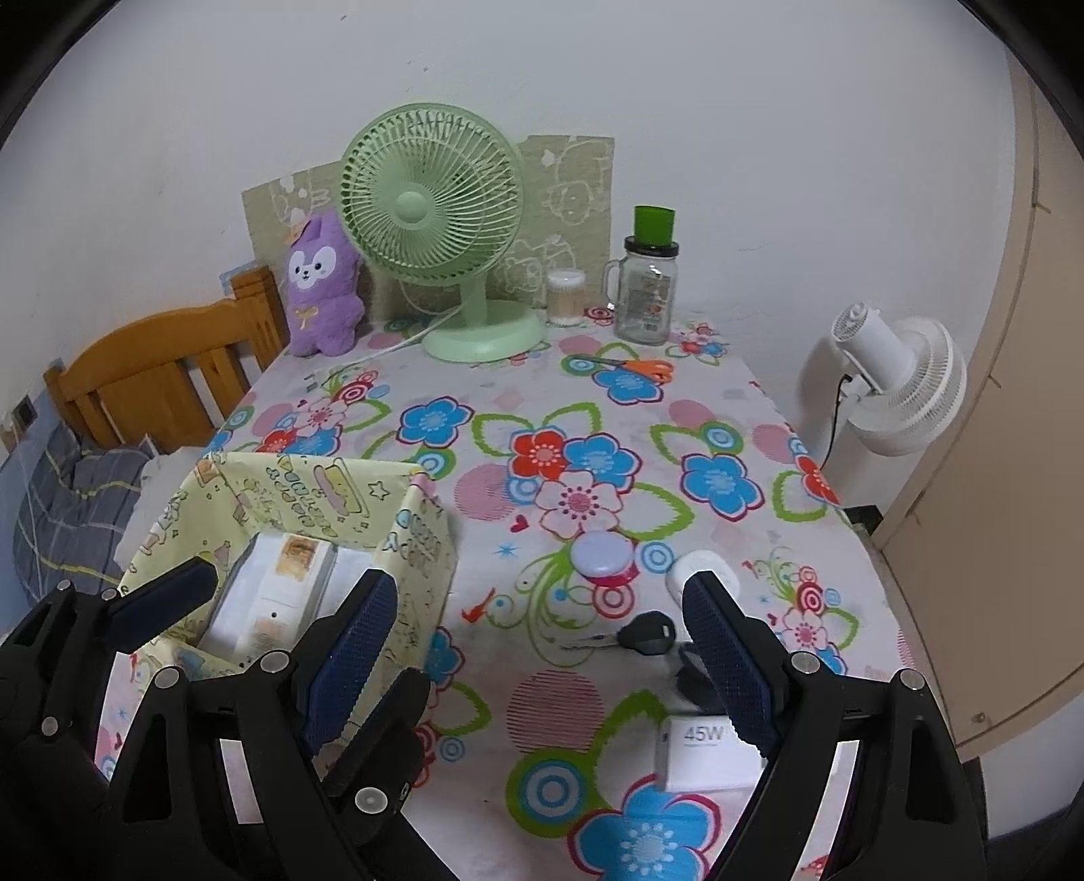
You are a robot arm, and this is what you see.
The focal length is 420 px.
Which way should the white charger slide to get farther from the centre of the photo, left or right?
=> Right
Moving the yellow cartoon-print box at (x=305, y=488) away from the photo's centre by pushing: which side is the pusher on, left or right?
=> Right
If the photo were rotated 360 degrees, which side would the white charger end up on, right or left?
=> Right
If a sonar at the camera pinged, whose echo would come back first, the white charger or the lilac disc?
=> The white charger
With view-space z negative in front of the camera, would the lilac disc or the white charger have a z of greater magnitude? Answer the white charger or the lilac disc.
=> The lilac disc
